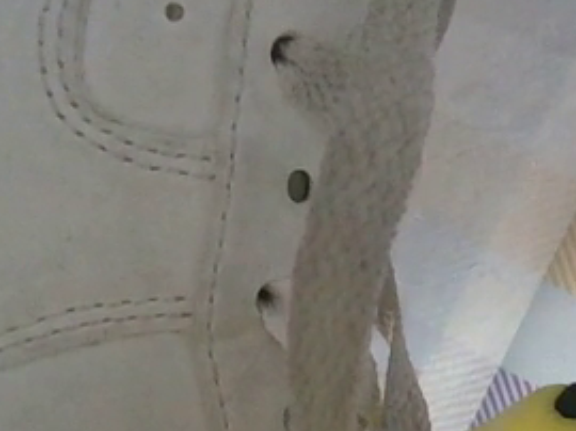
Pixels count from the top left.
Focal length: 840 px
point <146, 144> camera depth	0.09 m
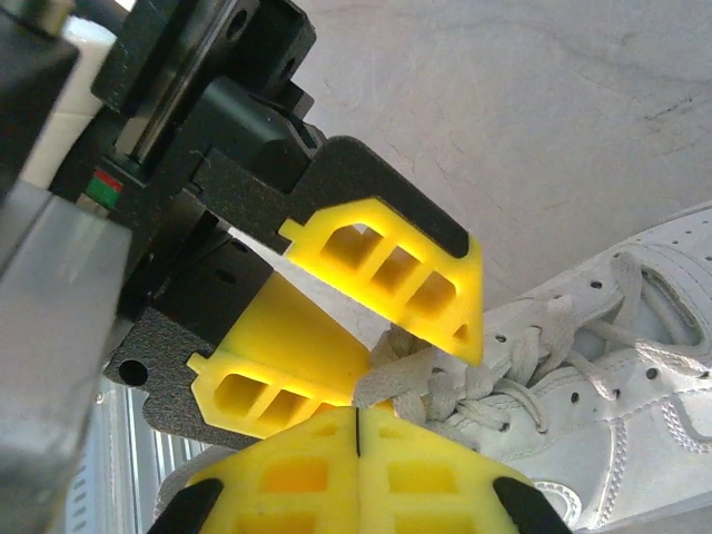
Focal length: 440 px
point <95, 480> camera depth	0.36 m
